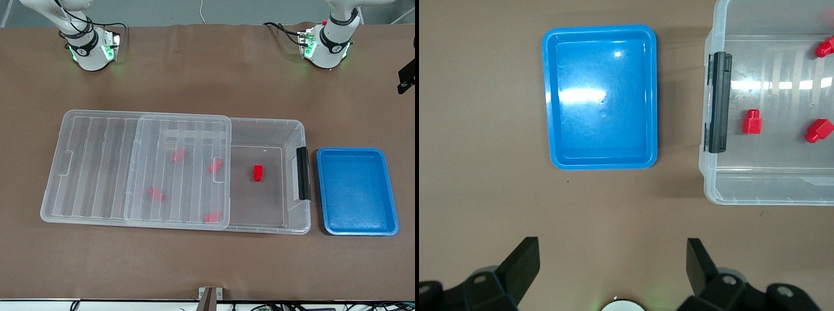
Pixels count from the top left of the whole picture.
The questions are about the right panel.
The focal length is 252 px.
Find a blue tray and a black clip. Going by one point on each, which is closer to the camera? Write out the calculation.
Blue tray: pixel (601, 97), depth ≈ 62.0 cm
Black clip: pixel (717, 103), depth ≈ 45.0 cm
Depths: 45.0 < 62.0
Closer to the camera: black clip
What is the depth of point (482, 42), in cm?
60.5
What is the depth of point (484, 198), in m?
0.678
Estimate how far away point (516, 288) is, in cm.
12.3
